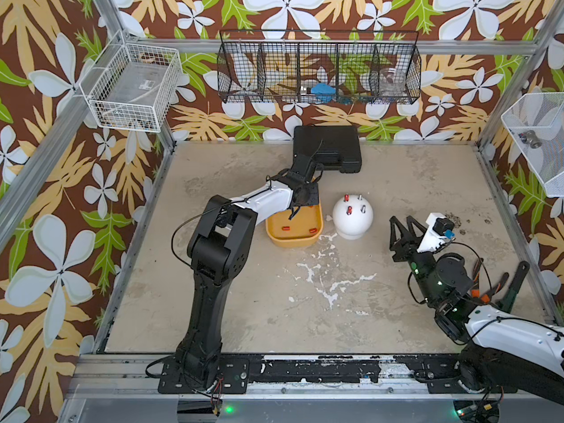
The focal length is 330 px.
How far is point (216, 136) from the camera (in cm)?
125.6
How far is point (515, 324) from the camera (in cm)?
54.7
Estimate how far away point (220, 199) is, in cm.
59.7
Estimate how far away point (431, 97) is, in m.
1.117
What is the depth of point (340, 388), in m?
0.744
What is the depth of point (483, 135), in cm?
124.2
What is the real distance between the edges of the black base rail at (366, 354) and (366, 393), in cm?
7.9
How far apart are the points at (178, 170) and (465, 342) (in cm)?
99.1
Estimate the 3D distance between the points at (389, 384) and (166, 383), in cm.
50.6
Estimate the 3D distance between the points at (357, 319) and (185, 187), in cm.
68.6
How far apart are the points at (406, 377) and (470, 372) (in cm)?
16.8
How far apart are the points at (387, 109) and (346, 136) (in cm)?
17.0
